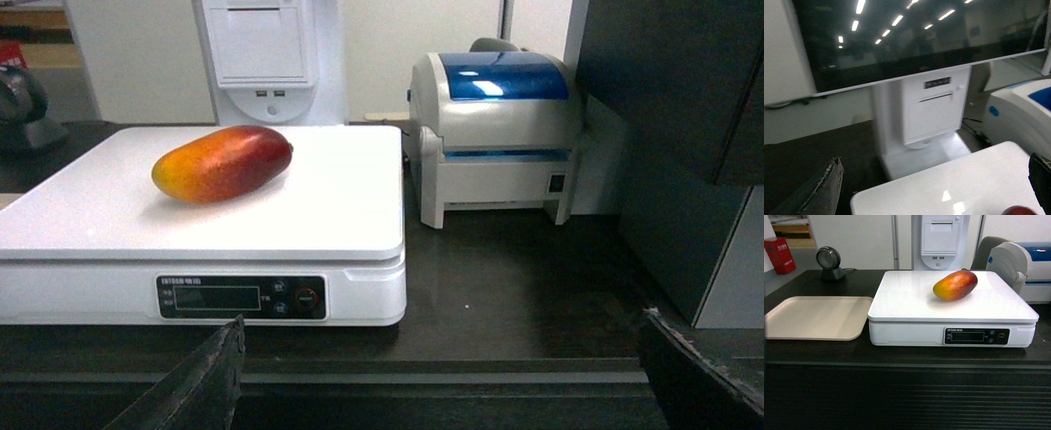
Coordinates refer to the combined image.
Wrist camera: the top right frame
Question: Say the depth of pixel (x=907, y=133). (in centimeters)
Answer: 43.9 centimeters

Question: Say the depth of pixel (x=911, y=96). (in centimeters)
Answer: 39.7 centimeters

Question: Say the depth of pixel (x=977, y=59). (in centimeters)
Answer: 36.6 centimeters

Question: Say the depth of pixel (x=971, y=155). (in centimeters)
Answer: 47.4 centimeters

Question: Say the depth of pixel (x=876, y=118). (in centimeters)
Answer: 42.7 centimeters

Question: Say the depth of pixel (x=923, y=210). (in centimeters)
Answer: 38.2 centimeters

